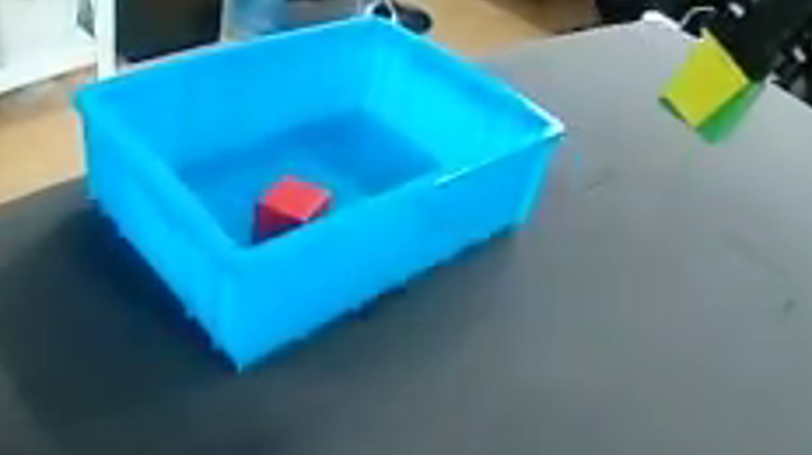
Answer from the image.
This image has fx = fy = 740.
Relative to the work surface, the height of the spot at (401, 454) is 0.00 m.
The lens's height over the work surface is 0.26 m.
